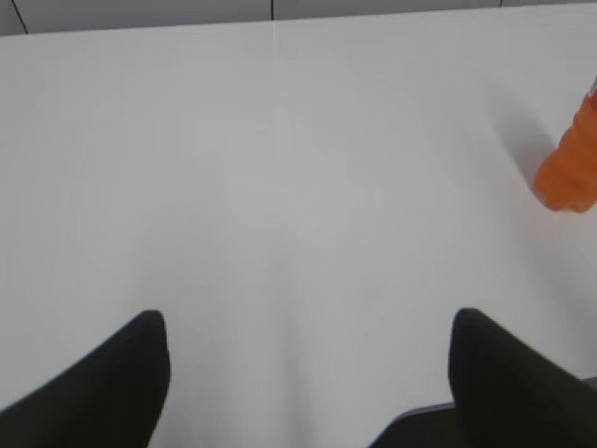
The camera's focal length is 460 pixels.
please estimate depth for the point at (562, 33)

67.8 cm, roughly.

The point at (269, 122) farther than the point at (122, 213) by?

9.1 cm behind.

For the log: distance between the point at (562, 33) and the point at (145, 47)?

Estimated: 60.1 cm.

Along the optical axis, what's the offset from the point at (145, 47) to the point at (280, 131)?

Close to -11.3 cm.

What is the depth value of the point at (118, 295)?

The camera is 39.3 cm from the point at (118, 295).

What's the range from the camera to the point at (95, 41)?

Approximately 65.4 cm.

